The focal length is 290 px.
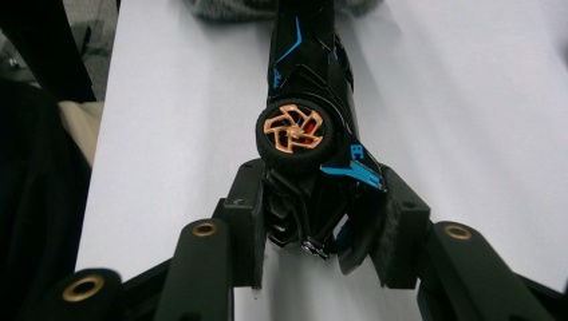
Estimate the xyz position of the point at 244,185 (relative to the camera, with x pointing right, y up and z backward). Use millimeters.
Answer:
(-11, -7, -81)

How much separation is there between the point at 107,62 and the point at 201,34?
114.1cm

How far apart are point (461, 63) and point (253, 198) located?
18.8 centimetres

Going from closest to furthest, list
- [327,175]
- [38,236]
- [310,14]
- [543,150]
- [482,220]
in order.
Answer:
1. [327,175]
2. [310,14]
3. [482,220]
4. [543,150]
5. [38,236]

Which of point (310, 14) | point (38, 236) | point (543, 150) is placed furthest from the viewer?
point (38, 236)

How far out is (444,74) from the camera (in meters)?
0.187

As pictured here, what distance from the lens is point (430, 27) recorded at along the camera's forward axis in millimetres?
211

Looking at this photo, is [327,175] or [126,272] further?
[126,272]

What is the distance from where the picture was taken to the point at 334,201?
7.9 cm

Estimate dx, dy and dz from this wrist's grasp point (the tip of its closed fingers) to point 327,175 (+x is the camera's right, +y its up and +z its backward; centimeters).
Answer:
(0.2, 0.3, 4.0)

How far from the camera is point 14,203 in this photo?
19.4 centimetres

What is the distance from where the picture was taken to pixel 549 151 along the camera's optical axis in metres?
0.158

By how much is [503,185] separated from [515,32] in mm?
135

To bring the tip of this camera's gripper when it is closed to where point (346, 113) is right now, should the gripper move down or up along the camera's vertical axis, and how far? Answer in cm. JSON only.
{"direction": "up", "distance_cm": 2.0}

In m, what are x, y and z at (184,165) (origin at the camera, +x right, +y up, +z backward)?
(-0.051, -0.002, -0.150)

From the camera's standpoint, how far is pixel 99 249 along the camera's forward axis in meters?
0.128

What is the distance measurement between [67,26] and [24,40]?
4.8 cm

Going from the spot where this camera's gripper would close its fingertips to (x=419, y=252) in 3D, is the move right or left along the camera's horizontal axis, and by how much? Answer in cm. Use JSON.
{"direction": "right", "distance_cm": 2.5}

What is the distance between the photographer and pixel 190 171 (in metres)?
0.148

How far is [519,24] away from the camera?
214 mm

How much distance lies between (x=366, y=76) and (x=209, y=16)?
0.122 meters

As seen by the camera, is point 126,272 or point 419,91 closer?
point 126,272

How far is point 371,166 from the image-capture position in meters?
0.074

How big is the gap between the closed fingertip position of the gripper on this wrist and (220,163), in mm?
57

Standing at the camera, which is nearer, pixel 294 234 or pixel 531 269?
pixel 294 234

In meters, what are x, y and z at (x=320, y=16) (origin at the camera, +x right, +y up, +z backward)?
(0.014, 0.054, -0.110)
